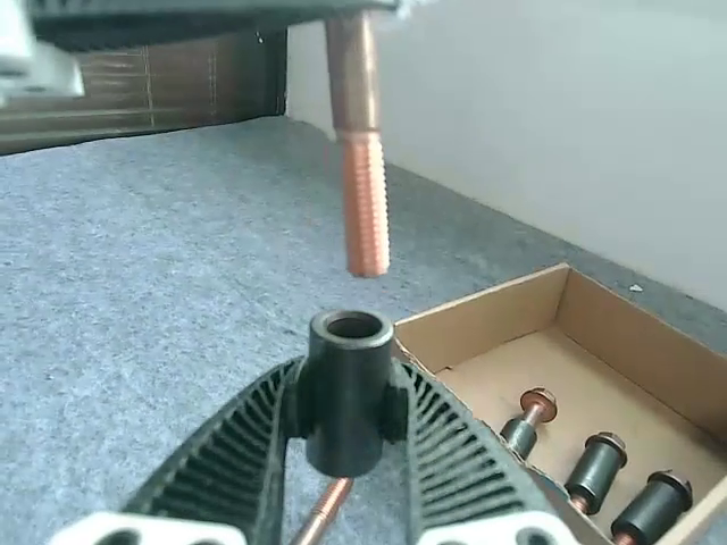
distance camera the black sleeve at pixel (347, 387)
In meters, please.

0.11

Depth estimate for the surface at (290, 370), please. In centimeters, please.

11

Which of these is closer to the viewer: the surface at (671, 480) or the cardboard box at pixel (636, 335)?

surface at (671, 480)

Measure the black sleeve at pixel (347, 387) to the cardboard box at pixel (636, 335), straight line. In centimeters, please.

27

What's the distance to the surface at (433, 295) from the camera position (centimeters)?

40

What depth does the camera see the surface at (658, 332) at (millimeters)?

309

